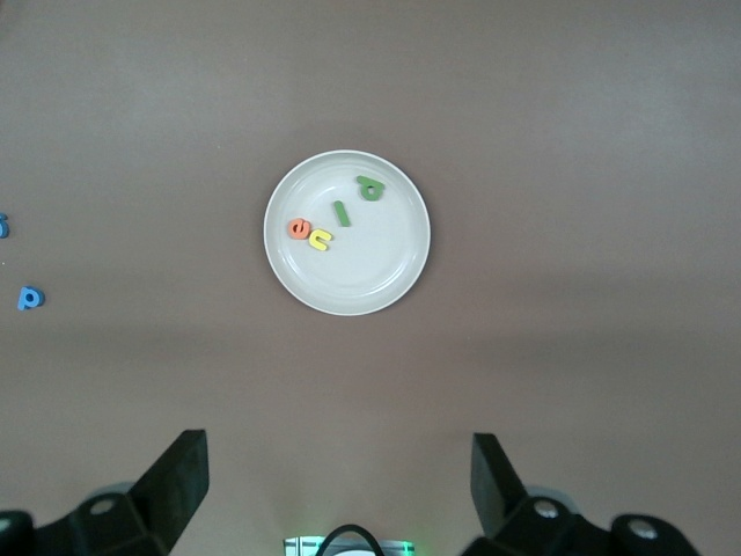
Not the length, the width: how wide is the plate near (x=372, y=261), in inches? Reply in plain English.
The real width of the plate near (x=372, y=261) is roughly 7.8in.
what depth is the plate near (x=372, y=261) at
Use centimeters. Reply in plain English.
The plate near (x=372, y=261) sits 56.1cm from the camera.
